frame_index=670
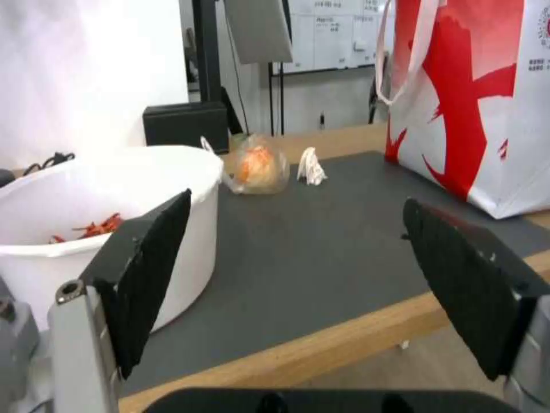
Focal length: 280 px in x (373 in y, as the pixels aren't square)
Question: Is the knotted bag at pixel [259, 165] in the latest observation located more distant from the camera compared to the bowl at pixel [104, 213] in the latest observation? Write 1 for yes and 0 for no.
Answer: 1

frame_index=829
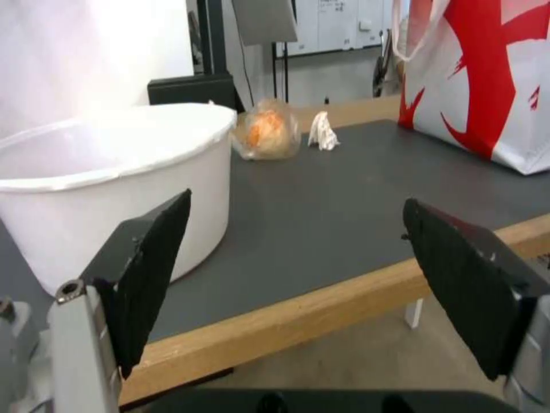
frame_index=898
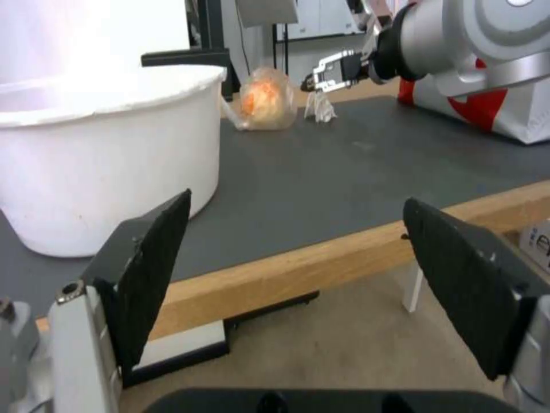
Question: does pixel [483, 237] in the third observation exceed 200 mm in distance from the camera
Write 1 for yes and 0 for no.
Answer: 0

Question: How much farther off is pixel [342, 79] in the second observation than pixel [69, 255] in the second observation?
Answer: 3423 mm farther.

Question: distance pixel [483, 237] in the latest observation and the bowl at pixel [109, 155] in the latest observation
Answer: Roughly 207 mm.

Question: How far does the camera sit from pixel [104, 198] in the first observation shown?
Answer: 371 mm or so.

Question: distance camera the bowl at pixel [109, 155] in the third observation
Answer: That's 187 mm.

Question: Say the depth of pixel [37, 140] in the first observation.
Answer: About 717 mm.

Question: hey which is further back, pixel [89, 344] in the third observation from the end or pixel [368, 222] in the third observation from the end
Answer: It's pixel [368, 222] in the third observation from the end.

